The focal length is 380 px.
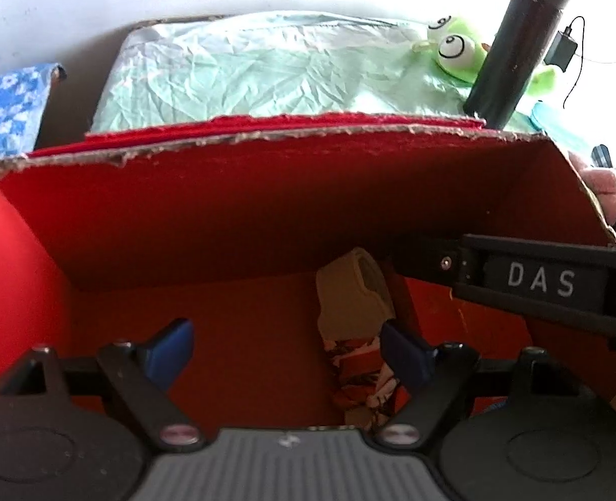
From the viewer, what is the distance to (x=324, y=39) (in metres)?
0.439

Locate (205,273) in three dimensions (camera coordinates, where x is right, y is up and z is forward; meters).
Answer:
(-0.064, -0.015, 0.229)

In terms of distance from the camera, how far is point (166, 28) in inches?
16.10

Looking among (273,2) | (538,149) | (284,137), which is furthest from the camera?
(273,2)

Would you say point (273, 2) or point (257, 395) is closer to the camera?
point (257, 395)

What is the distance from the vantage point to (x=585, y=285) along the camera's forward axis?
72mm

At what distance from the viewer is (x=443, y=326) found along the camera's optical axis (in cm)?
20.6

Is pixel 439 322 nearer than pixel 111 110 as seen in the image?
Yes

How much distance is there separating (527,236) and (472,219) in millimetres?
42

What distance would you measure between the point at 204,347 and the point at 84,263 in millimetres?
89

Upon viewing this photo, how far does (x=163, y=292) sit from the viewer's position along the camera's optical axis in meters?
0.233

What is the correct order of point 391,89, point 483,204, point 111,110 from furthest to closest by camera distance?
point 391,89
point 111,110
point 483,204

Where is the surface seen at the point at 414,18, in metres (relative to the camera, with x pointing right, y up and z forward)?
(0.183, 0.384, 0.523)

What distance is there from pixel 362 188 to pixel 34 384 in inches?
6.48

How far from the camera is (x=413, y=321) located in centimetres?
20.8

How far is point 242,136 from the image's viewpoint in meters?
0.141

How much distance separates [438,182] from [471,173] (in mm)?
22

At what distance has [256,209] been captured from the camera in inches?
7.26

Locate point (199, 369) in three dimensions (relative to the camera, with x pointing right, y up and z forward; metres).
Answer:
(-0.065, -0.073, 0.213)

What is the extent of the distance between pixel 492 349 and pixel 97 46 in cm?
61.9

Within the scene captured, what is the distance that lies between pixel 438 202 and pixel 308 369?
5.02 inches

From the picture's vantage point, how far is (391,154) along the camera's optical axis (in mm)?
171
